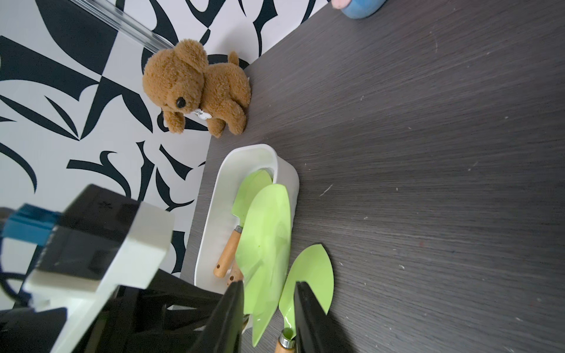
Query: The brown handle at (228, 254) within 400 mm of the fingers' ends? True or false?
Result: True
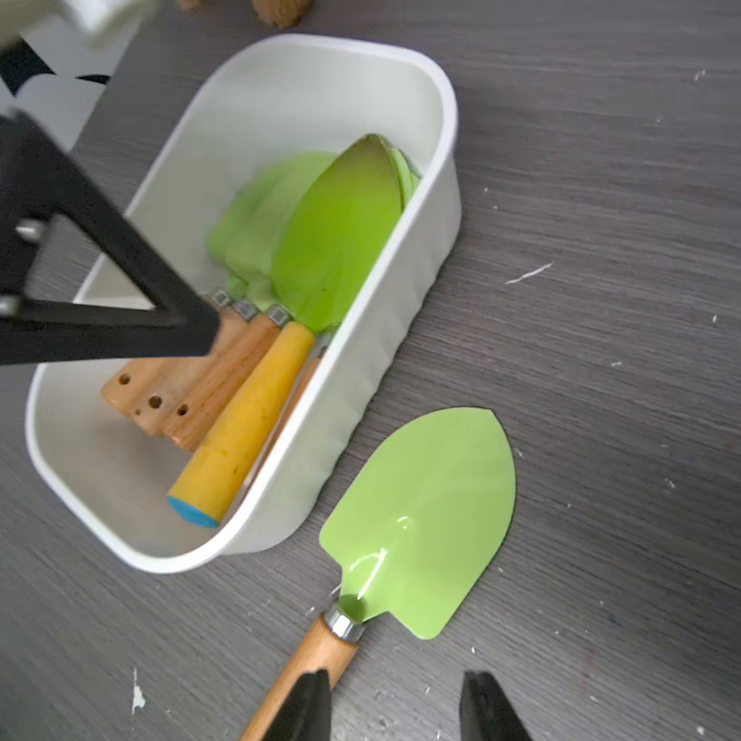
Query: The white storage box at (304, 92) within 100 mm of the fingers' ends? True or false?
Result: False
